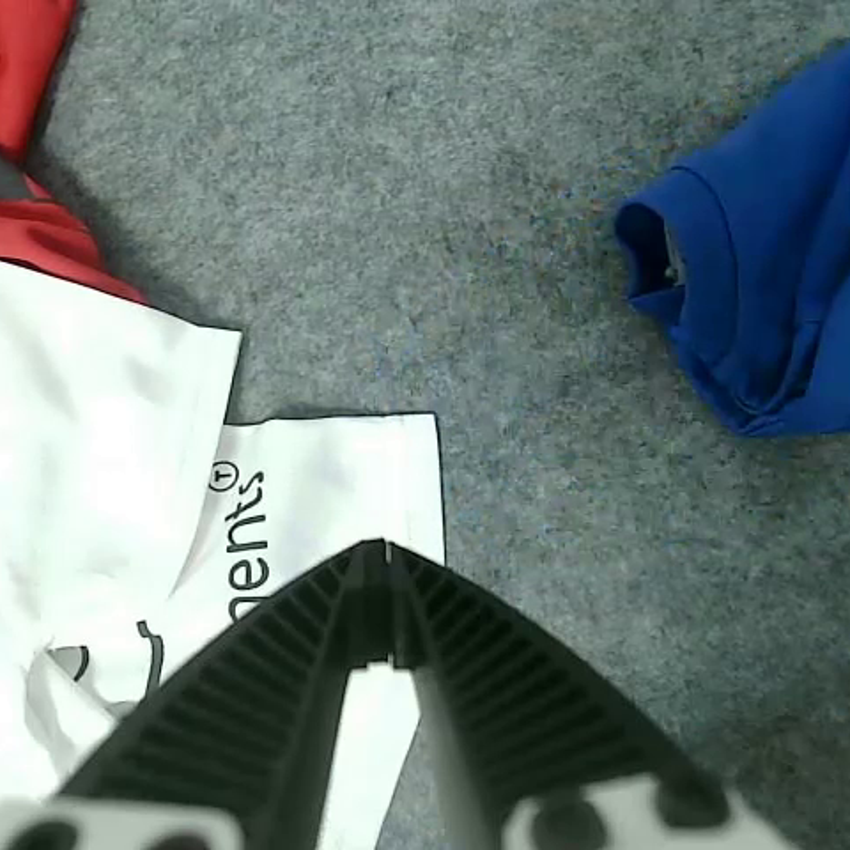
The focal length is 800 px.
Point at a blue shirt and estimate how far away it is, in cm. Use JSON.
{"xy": [829, 300], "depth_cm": 24.1}
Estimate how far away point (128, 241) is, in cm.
30.5
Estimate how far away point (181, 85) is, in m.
0.305
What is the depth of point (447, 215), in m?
0.282
